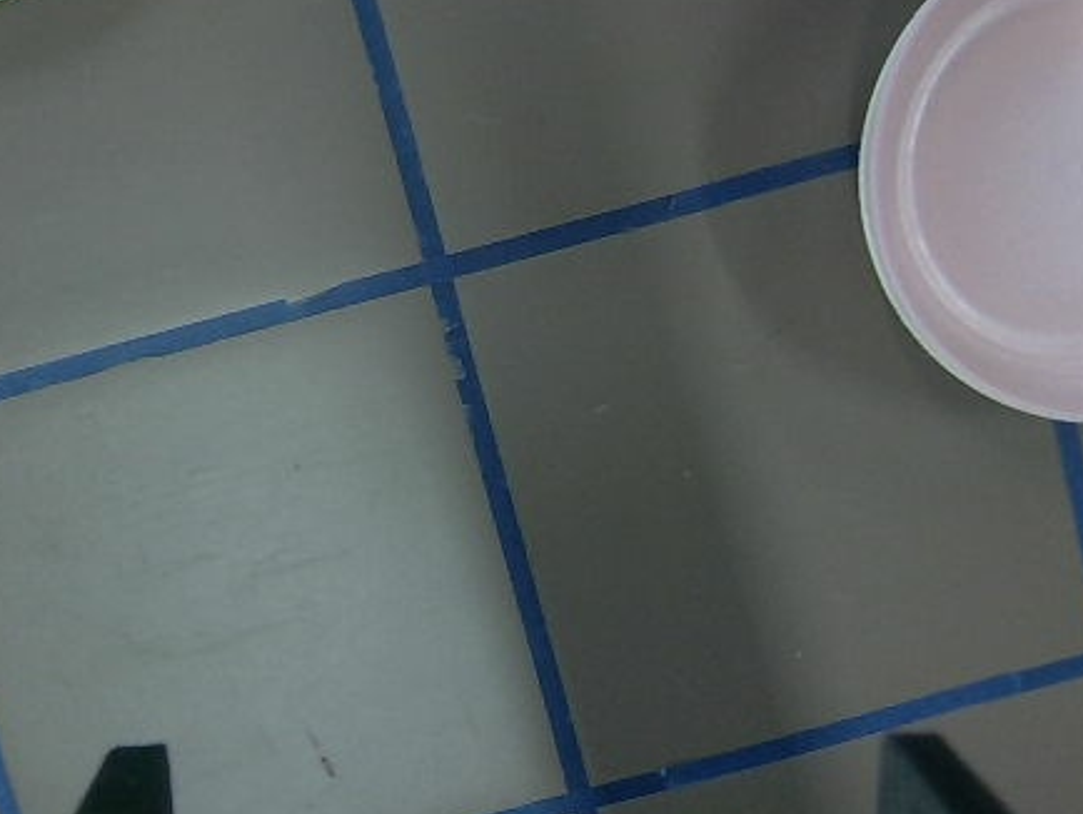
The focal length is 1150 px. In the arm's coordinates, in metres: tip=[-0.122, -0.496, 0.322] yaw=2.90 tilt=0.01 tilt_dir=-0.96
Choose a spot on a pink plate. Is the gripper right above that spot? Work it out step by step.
Pink plate: pixel (1039, 151)
Spot straight below the gripper: (463, 408)
Gap right in the image ~ 0.235 m
Gap up in the image ~ 0.103 m
Image right, in the arm's axes = (cos(yaw), sin(yaw)) = (cos(2.90), sin(2.90)) = (-0.971, 0.239)
Image up, in the arm's axes = (-sin(yaw), cos(yaw)) = (-0.239, -0.971)
Move = gap right * image right + gap up * image up = 0.235 * (-0.971, 0.239) + 0.103 * (-0.239, -0.971) = (-0.253, -0.044) m
New position = tip + move = (-0.122, -0.496) + (-0.253, -0.044) = (-0.375, -0.540) m
Distance to move = sqrt((-0.253)**2 + (-0.044)**2) = 0.257 m
Lined up (within 0.02 m)? 0.257 >= 0.02, so no
